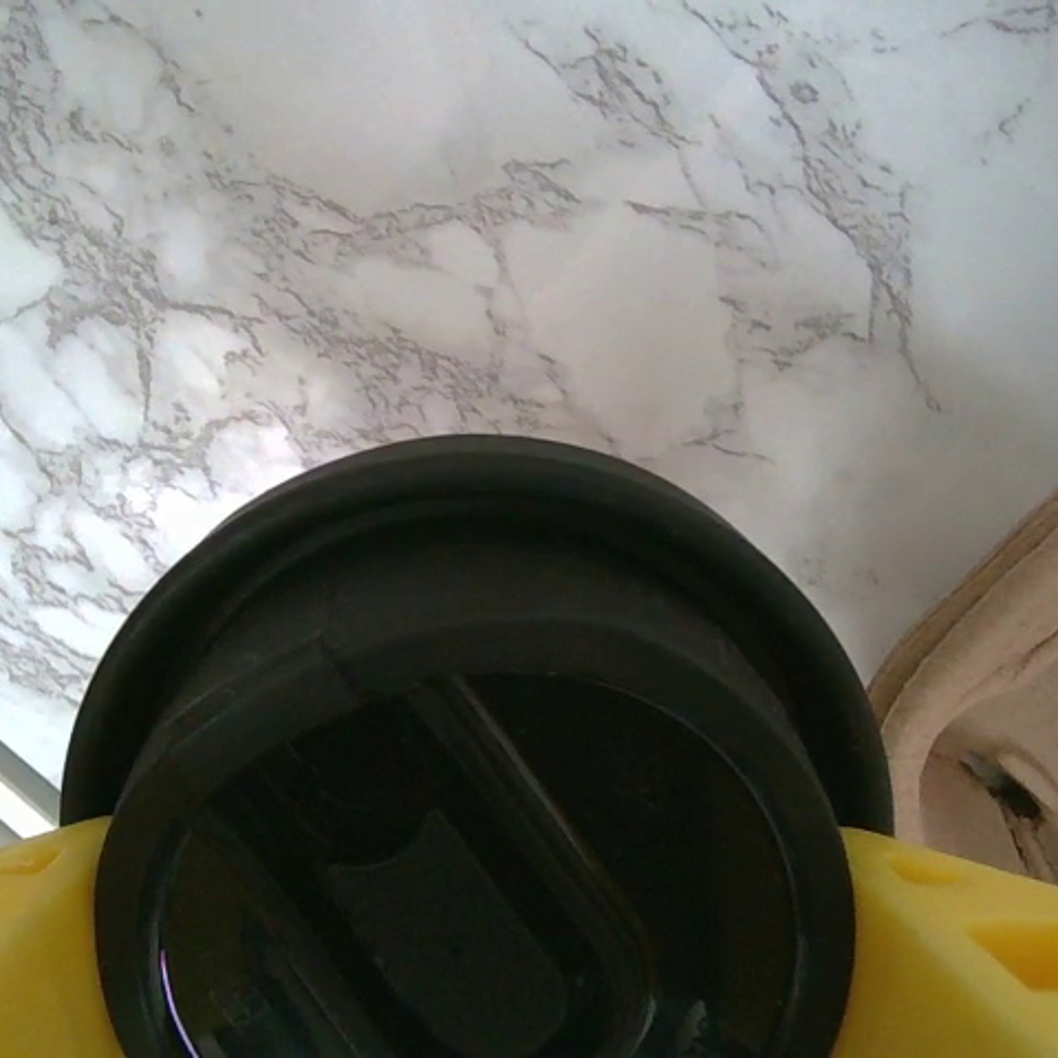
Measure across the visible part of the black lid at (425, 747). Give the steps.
Real size ≈ 8.2 cm
Endpoints: (73, 747), (876, 747)
Size in pixels = 876 - 73 = 803 px
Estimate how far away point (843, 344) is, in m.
0.186
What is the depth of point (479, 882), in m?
0.078
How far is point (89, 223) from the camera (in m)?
0.196
